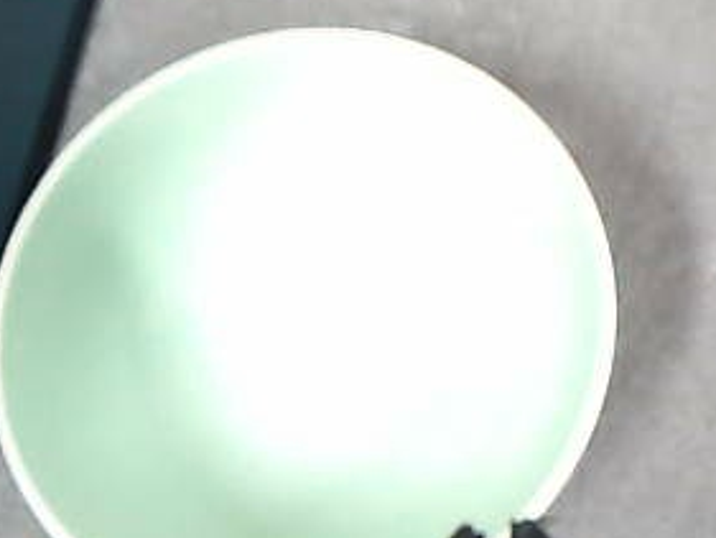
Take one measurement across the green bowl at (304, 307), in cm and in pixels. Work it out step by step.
True size ≈ 14.2 cm
Opposite edges: (17, 476), (584, 181)
Size in pixels = √((584 - 17)² + (476 - 181)²) = 639 px
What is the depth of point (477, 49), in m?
0.326
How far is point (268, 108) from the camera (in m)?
0.291
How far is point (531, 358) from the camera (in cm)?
29.6
